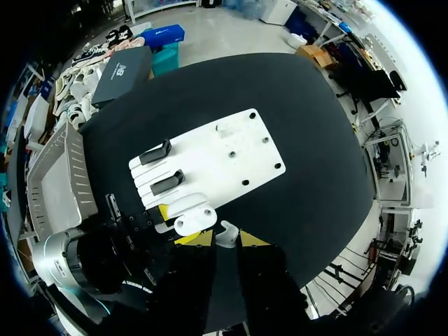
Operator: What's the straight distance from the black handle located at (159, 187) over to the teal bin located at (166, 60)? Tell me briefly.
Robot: 1067 mm
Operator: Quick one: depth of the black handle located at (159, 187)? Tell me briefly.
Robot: About 237 mm from the camera.
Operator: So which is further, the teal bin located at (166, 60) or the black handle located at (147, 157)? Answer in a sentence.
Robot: I'd go with the teal bin.
